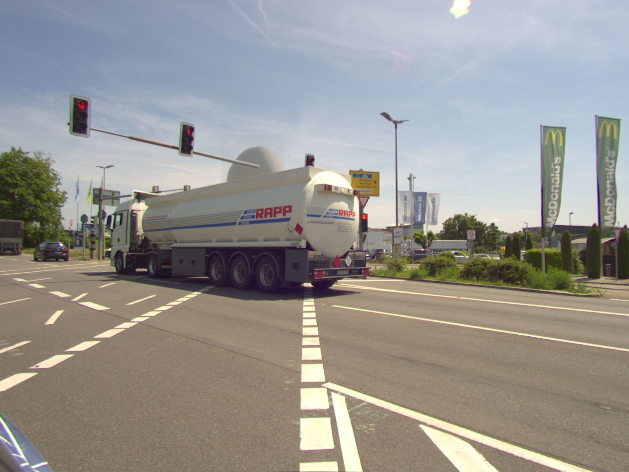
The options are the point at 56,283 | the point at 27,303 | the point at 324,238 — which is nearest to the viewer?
the point at 324,238

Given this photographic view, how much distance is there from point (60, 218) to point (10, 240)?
28.1 m

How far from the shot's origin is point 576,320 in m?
8.18

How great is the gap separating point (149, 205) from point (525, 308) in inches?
629

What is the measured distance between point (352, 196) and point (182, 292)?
6.67 m

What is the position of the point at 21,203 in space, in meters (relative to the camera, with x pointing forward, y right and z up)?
(67.56, -50.11, 5.31)

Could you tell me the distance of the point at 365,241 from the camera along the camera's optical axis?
34.4ft

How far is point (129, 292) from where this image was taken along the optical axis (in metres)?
12.7

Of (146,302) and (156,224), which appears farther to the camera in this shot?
(156,224)

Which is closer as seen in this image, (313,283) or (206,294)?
(313,283)

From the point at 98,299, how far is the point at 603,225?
25.0 m

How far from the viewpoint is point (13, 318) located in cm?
823

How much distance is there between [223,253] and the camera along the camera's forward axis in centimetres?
1298

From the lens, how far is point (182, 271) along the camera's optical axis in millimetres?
14381

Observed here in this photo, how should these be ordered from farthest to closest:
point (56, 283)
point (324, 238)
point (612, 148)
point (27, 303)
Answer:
1. point (612, 148)
2. point (56, 283)
3. point (27, 303)
4. point (324, 238)

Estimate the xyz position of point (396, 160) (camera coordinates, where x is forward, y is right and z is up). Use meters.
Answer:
(22.19, 4.67, 4.16)

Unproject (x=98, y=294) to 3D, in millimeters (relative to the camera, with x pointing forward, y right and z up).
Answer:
(12094, -6600, -1751)

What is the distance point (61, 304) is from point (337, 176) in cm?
774

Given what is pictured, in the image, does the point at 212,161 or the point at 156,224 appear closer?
the point at 156,224

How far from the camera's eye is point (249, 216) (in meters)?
11.8

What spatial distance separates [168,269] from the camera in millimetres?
15289

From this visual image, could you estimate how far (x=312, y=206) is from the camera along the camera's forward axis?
9949mm

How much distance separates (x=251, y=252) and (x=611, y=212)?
69.9ft
